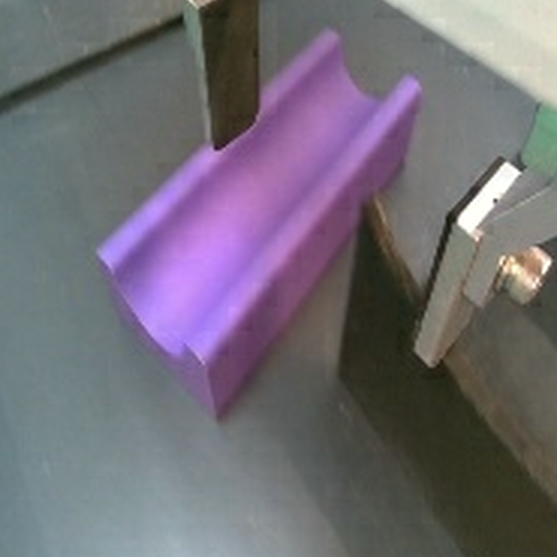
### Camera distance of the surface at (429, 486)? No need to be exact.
approximately 6 inches

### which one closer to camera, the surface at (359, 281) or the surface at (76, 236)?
the surface at (359, 281)

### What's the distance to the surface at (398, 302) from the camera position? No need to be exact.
approximately 5 inches

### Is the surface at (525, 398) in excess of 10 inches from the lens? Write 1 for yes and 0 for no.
0

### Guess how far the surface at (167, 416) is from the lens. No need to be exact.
approximately 7 inches

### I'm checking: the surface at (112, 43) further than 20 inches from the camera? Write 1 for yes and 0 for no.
0

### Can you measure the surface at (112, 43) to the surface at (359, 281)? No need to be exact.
approximately 9 inches

